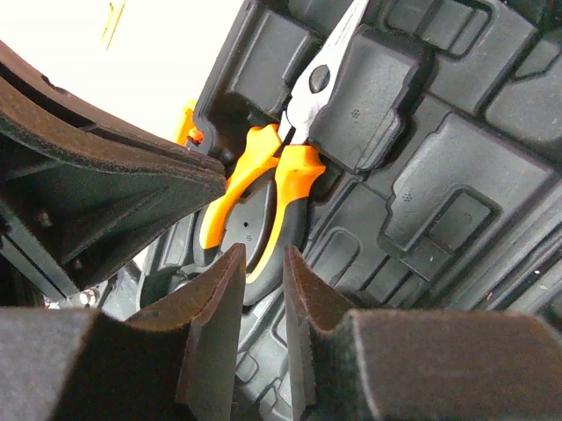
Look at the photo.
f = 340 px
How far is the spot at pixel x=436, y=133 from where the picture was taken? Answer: 123 mm.
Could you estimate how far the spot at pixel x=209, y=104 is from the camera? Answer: 165 mm.
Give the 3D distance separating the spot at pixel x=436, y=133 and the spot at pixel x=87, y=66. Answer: 264 mm.
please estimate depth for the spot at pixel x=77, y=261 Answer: 136 mm.
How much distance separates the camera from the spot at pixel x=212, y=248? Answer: 198 mm.
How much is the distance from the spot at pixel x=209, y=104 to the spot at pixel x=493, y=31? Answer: 120 mm.
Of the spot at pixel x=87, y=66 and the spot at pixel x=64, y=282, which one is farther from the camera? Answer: The spot at pixel x=87, y=66.
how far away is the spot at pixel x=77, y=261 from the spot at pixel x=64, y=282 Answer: 11 mm.
